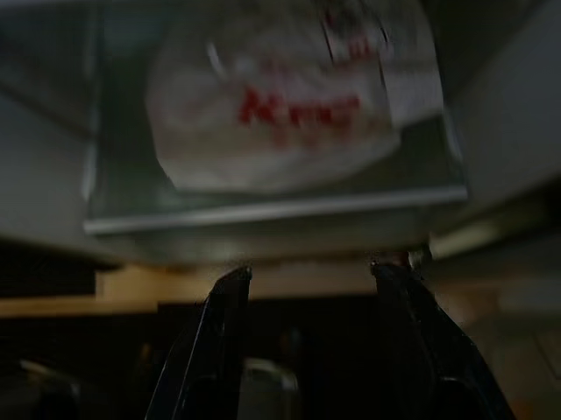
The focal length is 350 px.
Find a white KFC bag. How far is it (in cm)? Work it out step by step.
Location: (267, 95)
Opposite edges: (146, 96), (387, 96)
Span in the image = 387 - 146 = 241 px
Actual span ≈ 19.1 cm
Depth = focal length × actual span / span in the image = 350 × 19.1 / 241 = 27.7 cm
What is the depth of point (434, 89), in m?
0.277
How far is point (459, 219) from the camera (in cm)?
37.1
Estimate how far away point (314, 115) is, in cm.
27.5
